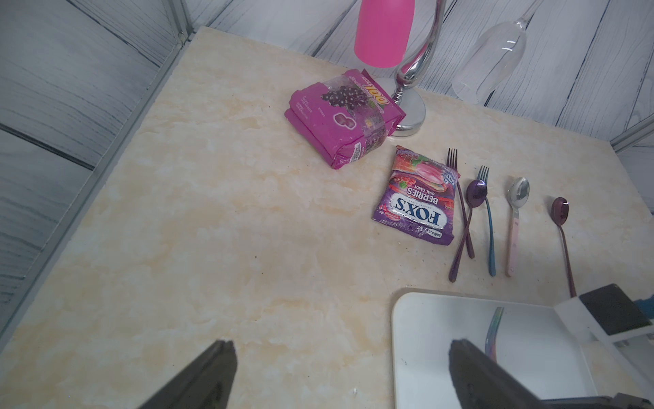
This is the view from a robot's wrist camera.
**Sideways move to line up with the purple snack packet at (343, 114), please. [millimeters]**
19 mm to the right

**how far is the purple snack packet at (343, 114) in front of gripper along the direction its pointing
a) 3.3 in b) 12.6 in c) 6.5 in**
b) 12.6 in

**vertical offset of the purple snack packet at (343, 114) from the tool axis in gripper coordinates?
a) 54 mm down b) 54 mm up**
b) 54 mm up

